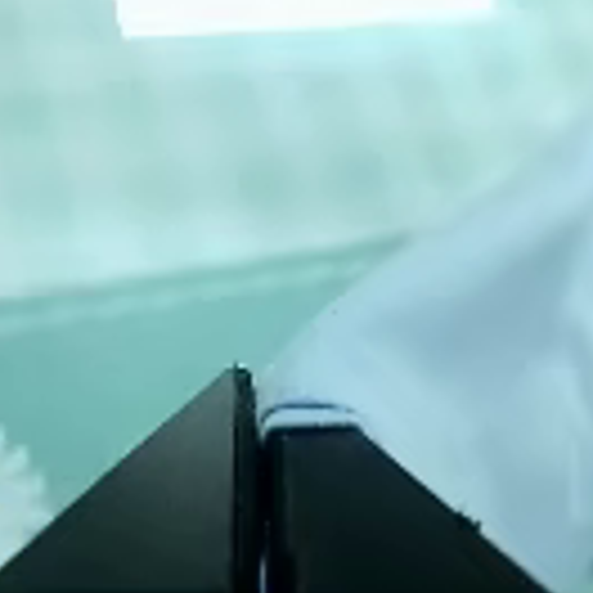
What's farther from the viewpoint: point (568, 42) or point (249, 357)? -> point (568, 42)
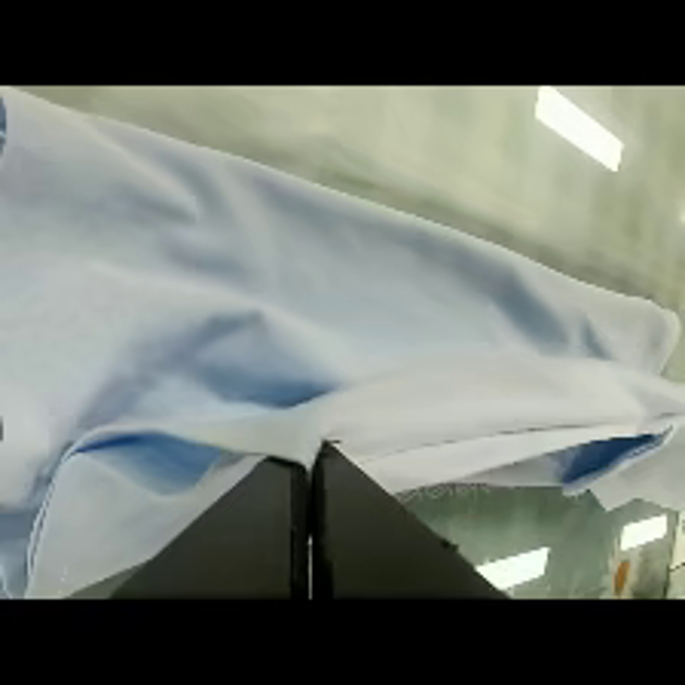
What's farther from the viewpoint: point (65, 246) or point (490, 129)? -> point (490, 129)
